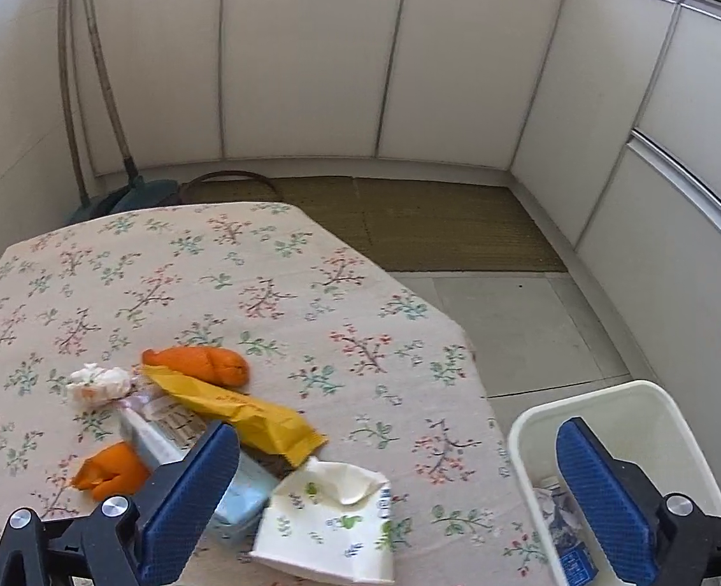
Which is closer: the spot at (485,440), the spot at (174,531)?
The spot at (174,531).
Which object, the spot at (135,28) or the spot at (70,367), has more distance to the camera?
The spot at (135,28).
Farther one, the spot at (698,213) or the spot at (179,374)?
The spot at (698,213).
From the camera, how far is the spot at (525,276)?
855 millimetres.
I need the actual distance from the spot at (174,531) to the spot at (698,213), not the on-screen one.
721 millimetres.
